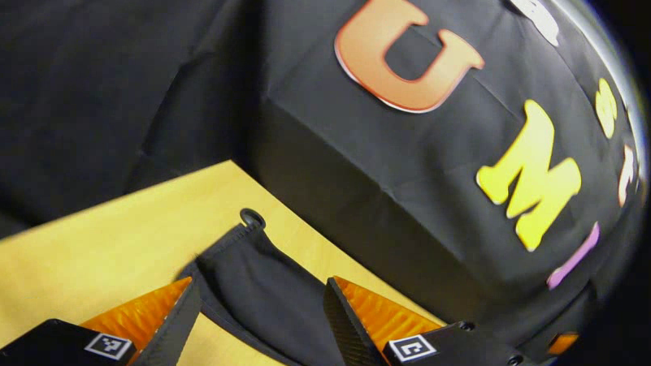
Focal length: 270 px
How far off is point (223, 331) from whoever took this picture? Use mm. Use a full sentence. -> The distance between the lens and point (223, 331) is 200 millimetres.
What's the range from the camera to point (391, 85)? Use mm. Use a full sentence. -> The distance between the lens and point (391, 85) is 491 millimetres.
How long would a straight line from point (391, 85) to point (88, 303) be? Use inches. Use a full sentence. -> The distance of point (391, 85) from point (88, 303) is about 23.4 inches.
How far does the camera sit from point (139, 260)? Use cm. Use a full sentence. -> The z-distance from the camera to point (139, 260) is 19.4 centimetres.
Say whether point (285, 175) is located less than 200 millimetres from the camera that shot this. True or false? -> false
